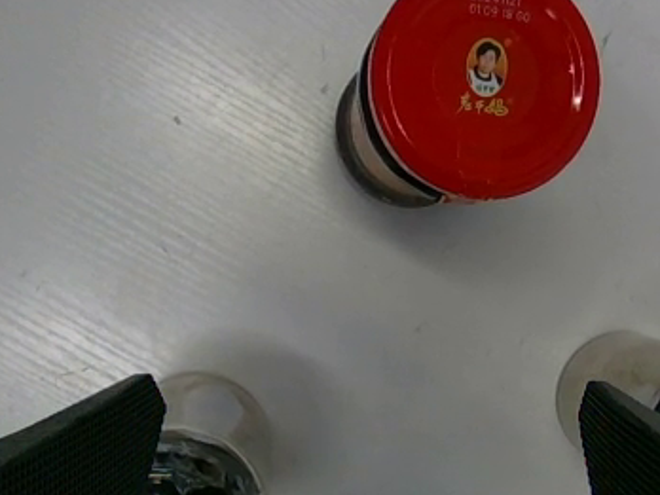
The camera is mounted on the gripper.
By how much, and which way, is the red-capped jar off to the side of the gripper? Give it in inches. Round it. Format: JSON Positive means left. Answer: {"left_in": -1}
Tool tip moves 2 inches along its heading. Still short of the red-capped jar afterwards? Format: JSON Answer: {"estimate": true}
